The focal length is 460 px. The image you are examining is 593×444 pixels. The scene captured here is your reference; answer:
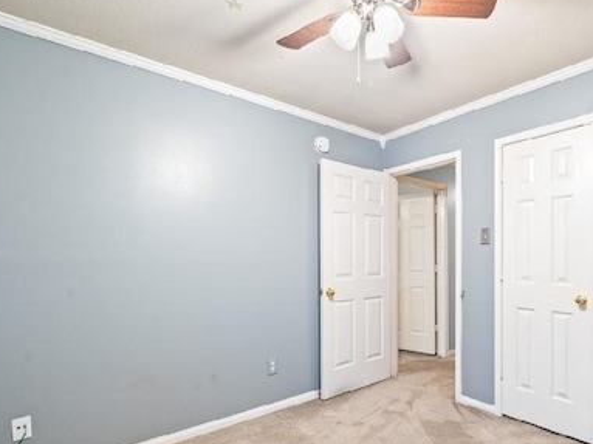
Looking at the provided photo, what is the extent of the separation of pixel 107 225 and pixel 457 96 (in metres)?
2.44

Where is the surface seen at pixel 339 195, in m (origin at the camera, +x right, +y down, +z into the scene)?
(0.37, -0.21, 3.78)

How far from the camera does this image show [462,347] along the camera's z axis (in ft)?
10.8

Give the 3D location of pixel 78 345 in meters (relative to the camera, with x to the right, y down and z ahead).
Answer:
(-1.17, 0.69, 2.73)

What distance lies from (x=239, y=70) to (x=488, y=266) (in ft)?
7.03

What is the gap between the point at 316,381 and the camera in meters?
3.61

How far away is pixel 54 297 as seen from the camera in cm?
269

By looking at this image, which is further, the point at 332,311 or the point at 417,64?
the point at 332,311

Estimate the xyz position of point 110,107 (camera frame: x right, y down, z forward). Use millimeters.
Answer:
(-1039, -648, 2940)

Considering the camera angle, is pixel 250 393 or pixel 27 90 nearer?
pixel 27 90

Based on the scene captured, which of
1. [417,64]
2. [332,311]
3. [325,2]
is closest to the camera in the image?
[325,2]

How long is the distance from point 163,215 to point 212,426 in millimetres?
1405

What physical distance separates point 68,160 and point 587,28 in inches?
114

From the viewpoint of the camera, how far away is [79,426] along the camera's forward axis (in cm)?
269

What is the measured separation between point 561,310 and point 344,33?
2.09 meters

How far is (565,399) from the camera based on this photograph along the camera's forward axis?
8.52 ft

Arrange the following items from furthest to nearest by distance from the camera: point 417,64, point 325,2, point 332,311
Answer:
point 332,311, point 417,64, point 325,2

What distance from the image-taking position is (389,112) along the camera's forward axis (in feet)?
11.9

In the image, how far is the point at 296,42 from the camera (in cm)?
224

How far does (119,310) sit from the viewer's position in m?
2.86

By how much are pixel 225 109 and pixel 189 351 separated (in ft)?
5.38

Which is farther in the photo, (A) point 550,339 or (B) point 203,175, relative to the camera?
(B) point 203,175

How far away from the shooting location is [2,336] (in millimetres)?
2559
